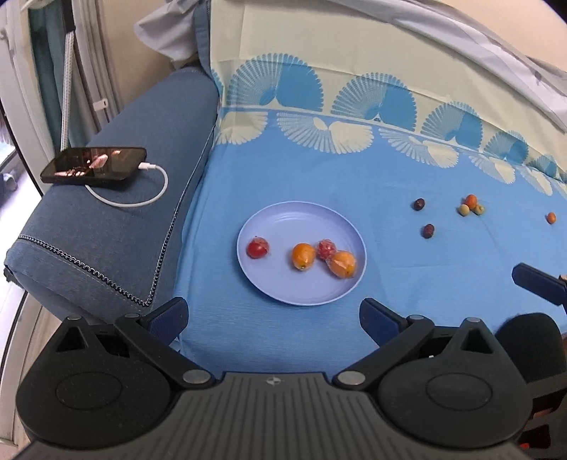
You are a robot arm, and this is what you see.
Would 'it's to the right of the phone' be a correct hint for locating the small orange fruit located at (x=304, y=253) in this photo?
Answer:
Yes
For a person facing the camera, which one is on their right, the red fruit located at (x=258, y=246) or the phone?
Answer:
The phone
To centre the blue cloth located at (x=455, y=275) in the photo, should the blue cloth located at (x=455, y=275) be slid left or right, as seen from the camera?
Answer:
Left
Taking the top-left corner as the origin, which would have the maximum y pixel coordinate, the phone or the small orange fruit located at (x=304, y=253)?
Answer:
The small orange fruit
